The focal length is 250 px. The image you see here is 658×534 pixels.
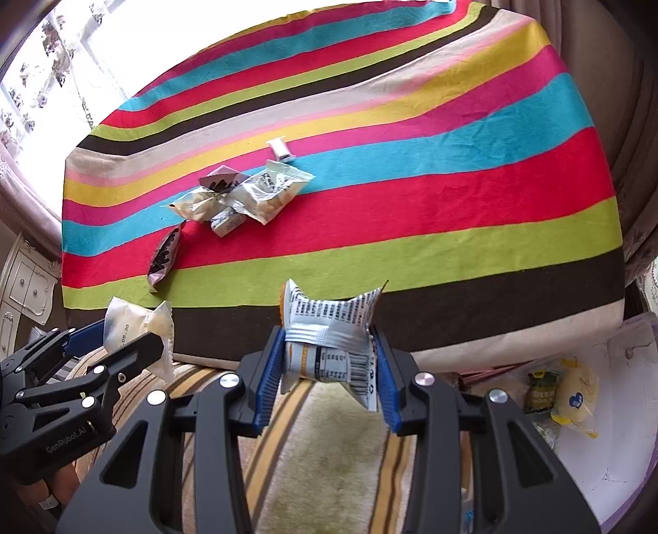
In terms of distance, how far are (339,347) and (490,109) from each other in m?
0.288

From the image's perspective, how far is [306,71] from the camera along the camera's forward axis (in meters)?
0.366

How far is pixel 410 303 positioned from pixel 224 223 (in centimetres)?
18.3

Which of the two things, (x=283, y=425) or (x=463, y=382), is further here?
(x=463, y=382)

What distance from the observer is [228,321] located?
0.194 meters

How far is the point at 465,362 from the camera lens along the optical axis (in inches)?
5.48

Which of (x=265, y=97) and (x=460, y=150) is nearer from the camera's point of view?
(x=460, y=150)

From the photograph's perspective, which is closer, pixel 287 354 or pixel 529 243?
pixel 287 354

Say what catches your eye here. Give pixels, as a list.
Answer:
- white bin [617, 411]
- white cabinet [25, 283]

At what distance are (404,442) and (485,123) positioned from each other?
0.301 metres

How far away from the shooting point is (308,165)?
0.854 feet

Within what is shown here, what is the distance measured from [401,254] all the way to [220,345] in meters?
0.159

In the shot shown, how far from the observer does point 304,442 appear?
112 mm

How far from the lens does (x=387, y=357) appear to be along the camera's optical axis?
92 mm

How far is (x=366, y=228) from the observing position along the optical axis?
0.666 feet

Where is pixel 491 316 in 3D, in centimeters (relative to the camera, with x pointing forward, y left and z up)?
(14.5, -11.1, -3.1)

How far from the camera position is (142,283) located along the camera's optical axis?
0.816 feet

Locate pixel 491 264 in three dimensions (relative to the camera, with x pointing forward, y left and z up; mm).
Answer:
(162, -122, 5)
